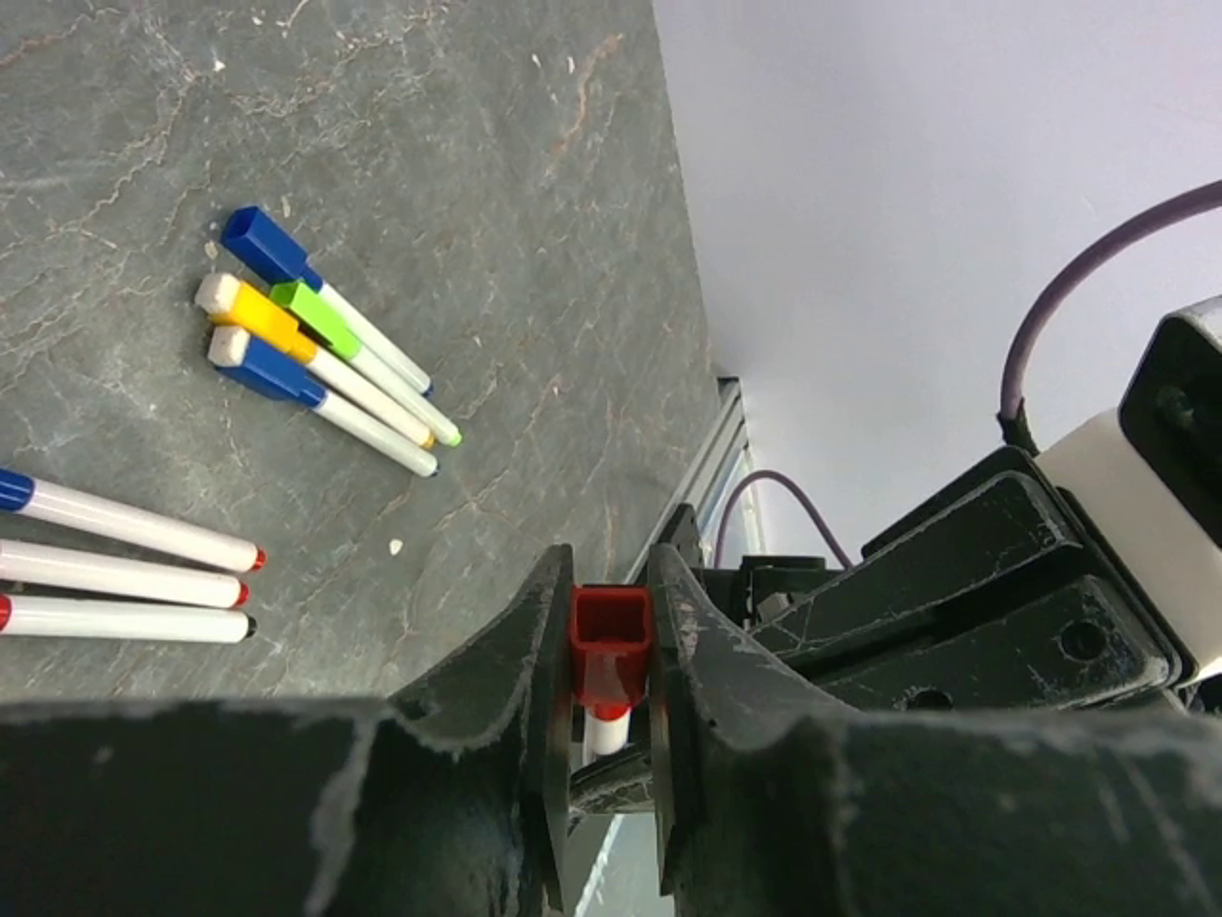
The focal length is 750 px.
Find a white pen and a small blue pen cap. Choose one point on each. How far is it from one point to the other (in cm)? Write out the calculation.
White pen: at (27, 562), depth ≈ 17.3 cm
Small blue pen cap: at (243, 358), depth ≈ 22.6 cm
Difference in the image plane ≈ 6.0 cm
Depth difference = 22.6 − 17.3 = 5.3 cm
Total distance = √(difference in the image plane² + depth difference²) = √(6.0² + 5.3²) = 8.0 cm
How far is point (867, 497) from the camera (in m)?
0.815
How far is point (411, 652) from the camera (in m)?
0.312
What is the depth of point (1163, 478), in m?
0.163
